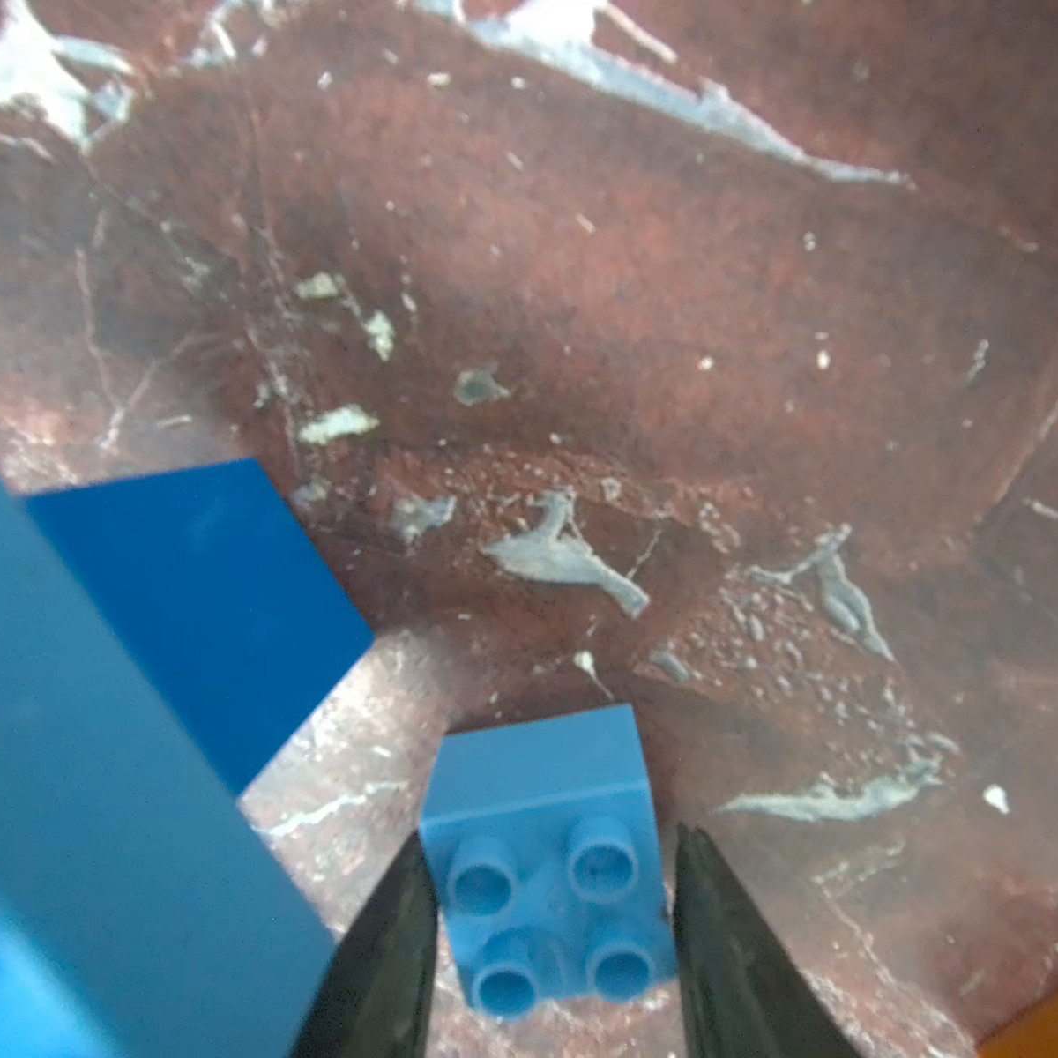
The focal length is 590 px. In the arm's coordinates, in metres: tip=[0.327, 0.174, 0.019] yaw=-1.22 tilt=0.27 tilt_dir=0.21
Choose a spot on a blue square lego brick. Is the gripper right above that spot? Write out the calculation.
Blue square lego brick: at (541, 843)
Going straight down, the gripper lands at: (557, 858)
Offset right in the picture ≈ -0.002 m
Offset up in the picture ≈ 0.014 m
Picture right, in the arm's axes = (cos(yaw), sin(yaw)) = (cos(-1.22), sin(-1.22)) = (0.344, -0.939)
Picture up, in the arm's axes = (-sin(yaw), cos(yaw)) = (0.939, 0.344)
Move = offset right × picture right + offset up × picture up = -0.002 × (0.344, -0.939) + 0.014 × (0.939, 0.344) = (0.012, 0.007) m
New position = tip + move = (0.327, 0.174) + (0.012, 0.007) = (0.339, 0.181) m
Distance to move = √(0.012² + 0.007²) = 0.014 m
Lined up (within 0.02 m)? 0.014 < 0.02, so yes
